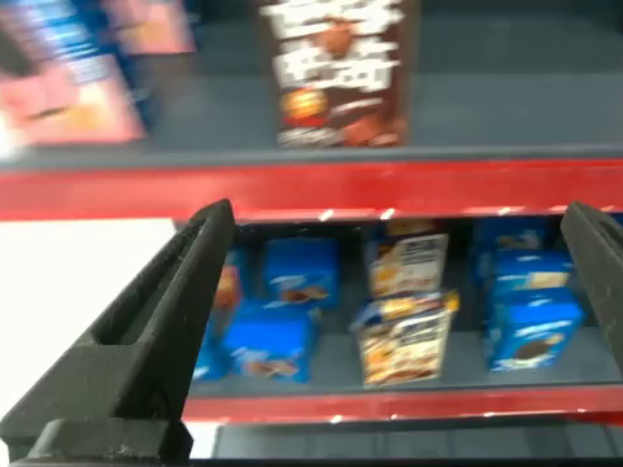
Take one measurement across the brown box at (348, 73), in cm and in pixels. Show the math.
Real span ≈ 9.3 cm
Edge pixels: (274, 73), (405, 73)
Span in the image = 405 - 274 = 131 px
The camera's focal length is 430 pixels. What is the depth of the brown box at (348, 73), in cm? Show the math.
Depth = focal length · real span / span in the image = 430 · 9.3 / 131 = 30.5 cm
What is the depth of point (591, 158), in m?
0.311
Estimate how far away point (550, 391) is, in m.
0.636
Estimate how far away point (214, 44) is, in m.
0.435
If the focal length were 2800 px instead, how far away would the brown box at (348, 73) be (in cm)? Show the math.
Depth = focal length · real span / span in the image = 2800 · 9.3 / 131 = 198.8 cm
